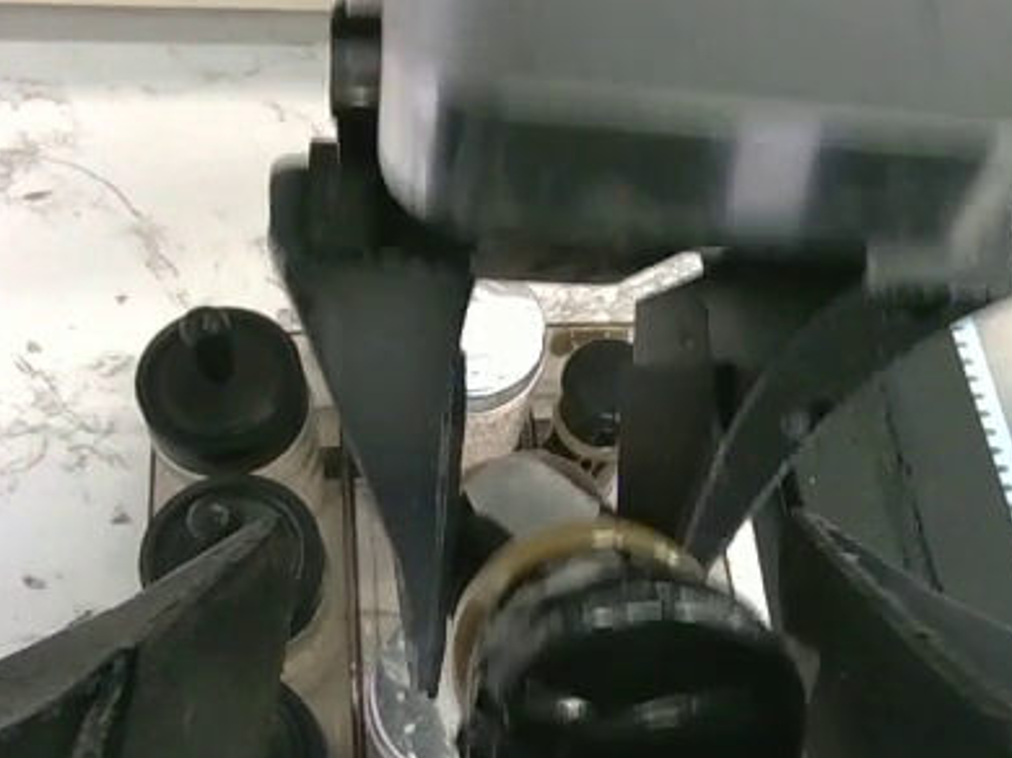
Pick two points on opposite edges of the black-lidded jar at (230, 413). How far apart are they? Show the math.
Physical span ≈ 5.9 cm
Endpoints: (148, 429), (308, 399)
Apparent span = sqrt((308 - 148)^2 + (429 - 399)^2) = 163 px
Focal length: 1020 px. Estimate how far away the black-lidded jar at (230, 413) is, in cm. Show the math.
Distance = focal length * physical span / apparent span = 1020 * 5.9 / 163 = 36.9 cm
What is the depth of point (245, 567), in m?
0.123
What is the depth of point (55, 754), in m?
0.076
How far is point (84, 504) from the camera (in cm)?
46.4
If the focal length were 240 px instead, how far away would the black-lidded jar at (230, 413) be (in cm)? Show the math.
Distance = focal length * physical span / apparent span = 240 * 5.9 / 163 = 8.7 cm
